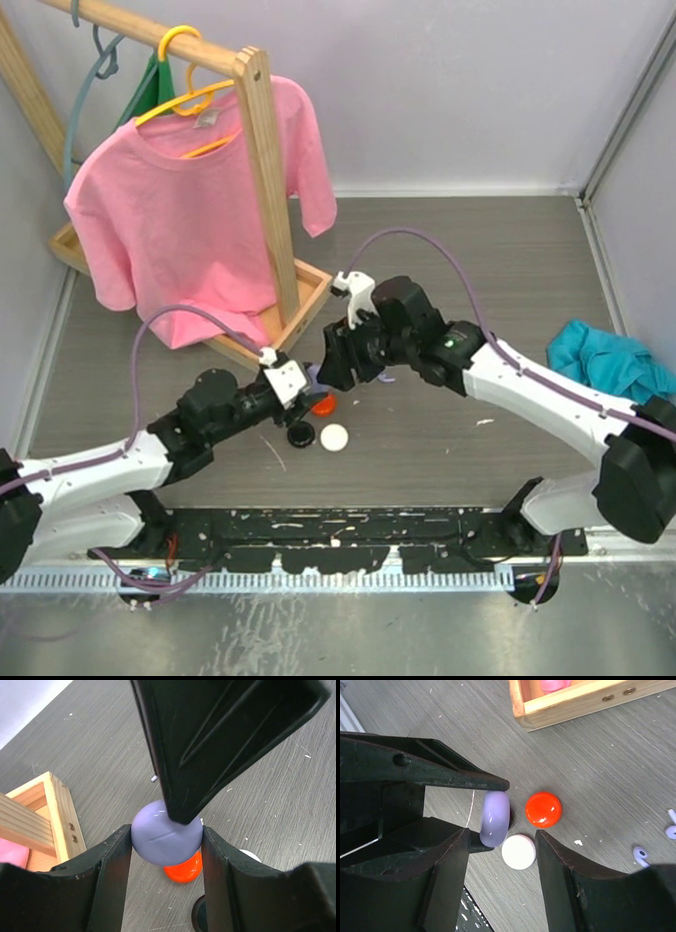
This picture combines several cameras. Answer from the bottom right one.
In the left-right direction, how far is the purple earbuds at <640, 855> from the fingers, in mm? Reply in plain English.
Taken left-right from the claw, the purple earbuds at <640, 855> is located 156 millimeters to the right.
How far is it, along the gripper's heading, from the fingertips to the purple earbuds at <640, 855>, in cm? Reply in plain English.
Moving straight along its axis, the tool tip reaches the level of the purple earbuds at <640, 855> after 2.6 centimeters.
